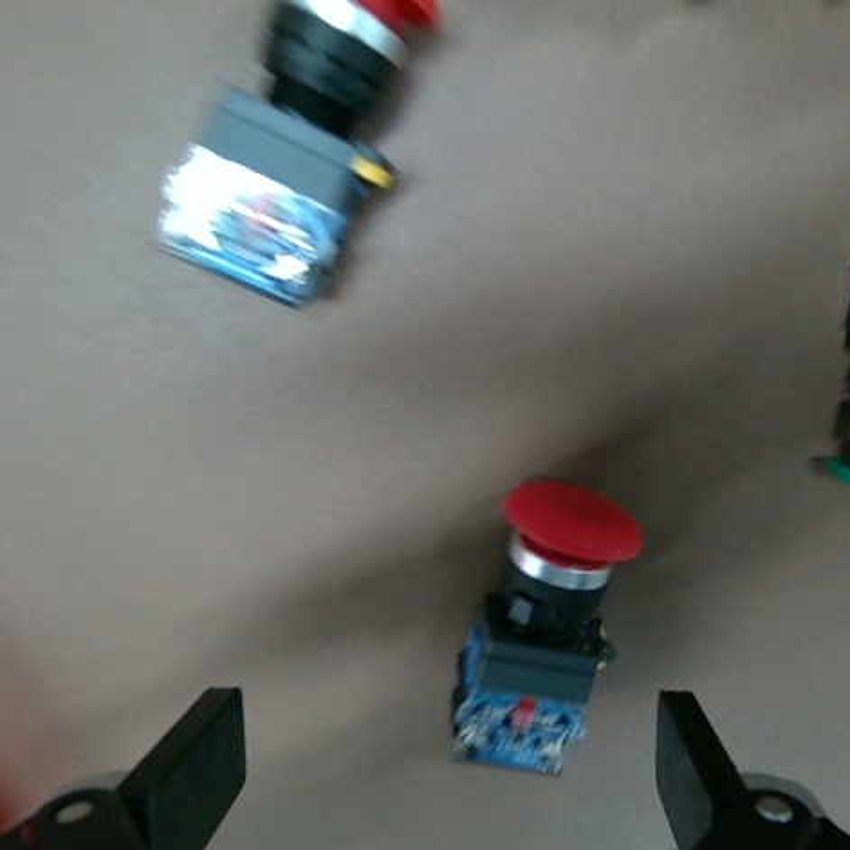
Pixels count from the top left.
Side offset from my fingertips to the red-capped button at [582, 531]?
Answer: Best guess: 32 mm to the right.
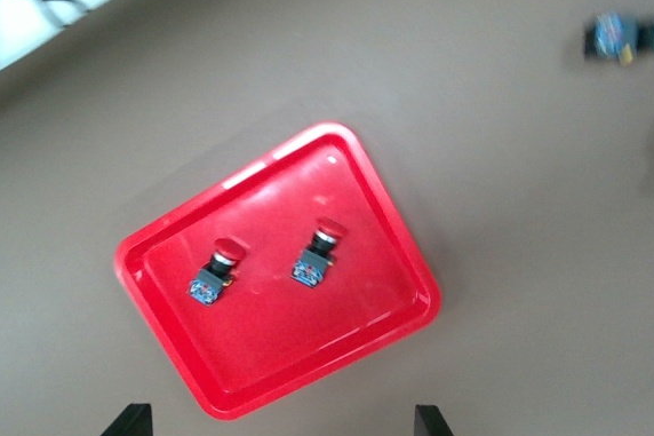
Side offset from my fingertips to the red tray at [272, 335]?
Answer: Best guess: 42 mm to the left.
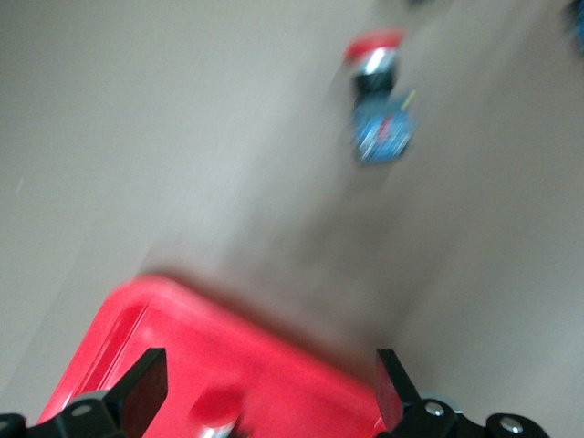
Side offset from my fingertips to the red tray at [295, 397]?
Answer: Best guess: 10 mm to the right.
